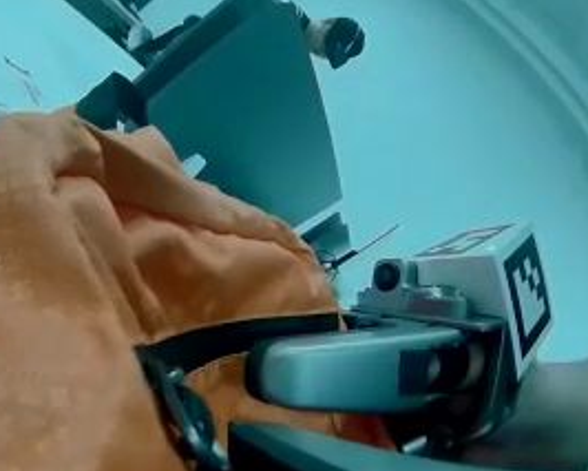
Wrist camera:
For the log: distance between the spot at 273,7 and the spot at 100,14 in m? Roughly 2.775 meters in a straight line.
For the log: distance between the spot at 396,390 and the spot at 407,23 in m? Roughly 2.917 meters in a straight line.
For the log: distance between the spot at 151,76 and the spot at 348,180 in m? Roughly 2.081 meters in a straight line.
